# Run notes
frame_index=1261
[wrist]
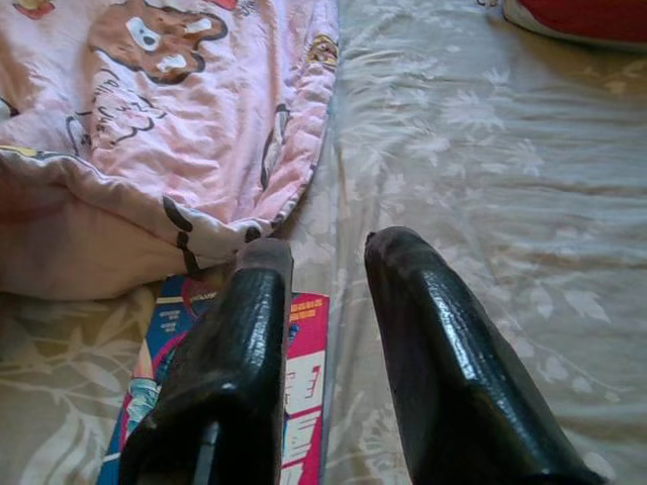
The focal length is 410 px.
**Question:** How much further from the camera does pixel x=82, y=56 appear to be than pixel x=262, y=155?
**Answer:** approximately 8.2cm

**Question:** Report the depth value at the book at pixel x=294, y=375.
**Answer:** approximately 32.8cm

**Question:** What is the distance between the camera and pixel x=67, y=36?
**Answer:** approximately 56.2cm

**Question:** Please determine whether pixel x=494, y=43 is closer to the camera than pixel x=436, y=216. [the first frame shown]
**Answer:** no

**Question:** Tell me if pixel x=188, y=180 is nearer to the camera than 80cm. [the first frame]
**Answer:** yes

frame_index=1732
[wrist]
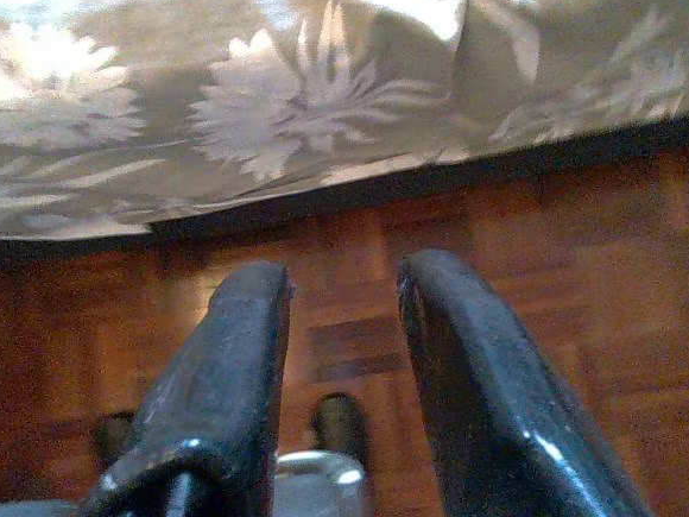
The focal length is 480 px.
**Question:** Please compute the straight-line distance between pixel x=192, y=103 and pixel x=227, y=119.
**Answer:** approximately 3.4cm

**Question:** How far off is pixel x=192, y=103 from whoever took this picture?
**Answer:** approximately 34.1cm

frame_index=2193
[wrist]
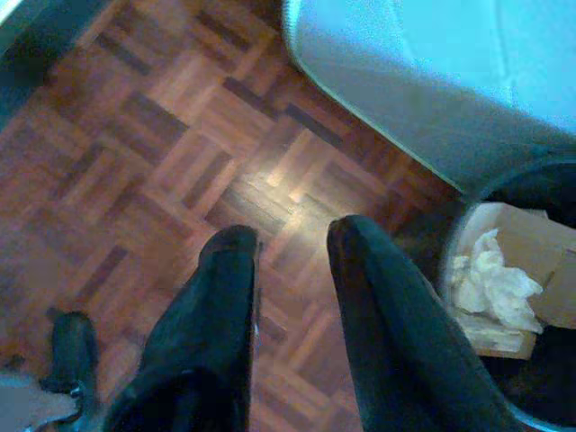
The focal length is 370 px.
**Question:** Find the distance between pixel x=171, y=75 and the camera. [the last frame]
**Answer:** approximately 66.7cm

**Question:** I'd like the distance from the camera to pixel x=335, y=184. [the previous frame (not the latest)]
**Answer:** approximately 52.9cm

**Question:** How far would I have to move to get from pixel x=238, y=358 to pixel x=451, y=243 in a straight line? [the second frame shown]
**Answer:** approximately 65.2cm

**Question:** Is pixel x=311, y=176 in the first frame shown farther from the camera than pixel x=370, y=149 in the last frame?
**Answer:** no

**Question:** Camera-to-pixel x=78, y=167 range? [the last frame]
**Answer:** approximately 64.9cm

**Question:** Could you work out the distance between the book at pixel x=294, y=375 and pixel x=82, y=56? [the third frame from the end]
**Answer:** approximately 50.3cm

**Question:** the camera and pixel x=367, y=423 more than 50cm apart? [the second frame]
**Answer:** yes

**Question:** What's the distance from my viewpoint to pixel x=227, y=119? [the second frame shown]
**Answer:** approximately 36.8cm

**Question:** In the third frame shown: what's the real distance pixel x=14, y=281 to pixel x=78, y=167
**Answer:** approximately 22.5cm

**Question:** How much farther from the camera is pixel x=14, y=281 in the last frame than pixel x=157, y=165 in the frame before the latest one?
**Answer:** 21.3cm

